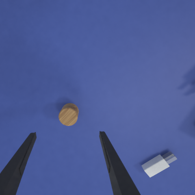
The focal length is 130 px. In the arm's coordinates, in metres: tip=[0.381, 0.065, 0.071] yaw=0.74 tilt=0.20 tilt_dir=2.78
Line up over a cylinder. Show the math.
Cylinder: pixel (68, 114)
Going straight down, the gripper lands at: (73, 115)
Gap right in the image ≈ -0.006 m
Gap up in the image ≈ 0.000 m
Image right, in the arm's axes = (cos(yaw), sin(yaw)) = (cos(0.74), sin(0.74)) = (0.738, 0.674)
Image up, in the arm's axes = (-sin(yaw), cos(yaw)) = (-0.674, 0.738)
Move = gap right * image right + gap up * image up = -0.006 * (0.738, 0.674) + 0.000 * (-0.674, 0.738) = (-0.004, -0.004) m
Goal = tip + move = (0.381, 0.065) + (-0.004, -0.004) = (0.377, 0.061) m
Length of the move = sqrt((-0.004)^2 + (-0.004)^2) = 0.006 m
Lined up to begin with (within 0.02 m)? 0.006 < 0.02, so yes
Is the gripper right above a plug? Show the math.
Plug: pixel (158, 163)
Going straight down, the gripper lands at: (73, 115)
Gap right in the image ≈ 0.123 m
Gap up in the image ≈ -0.080 m
Image right, in the arm's axes = (cos(yaw), sin(yaw)) = (cos(0.74), sin(0.74)) = (0.738, 0.674)
Image up, in the arm's axes = (-sin(yaw), cos(yaw)) = (-0.674, 0.738)
Move = gap right * image right + gap up * image up = 0.123 * (0.738, 0.674) + (-0.080) * (-0.674, 0.738) = (0.145, 0.024) m
Goal = tip + move = (0.381, 0.065) + (0.145, 0.024) = (0.526, 0.089) m
Length of the move = sqrt(0.145^2 + 0.024^2) = 0.147 m
Lined up (within 0.02 m)? 0.147 >= 0.02, so no
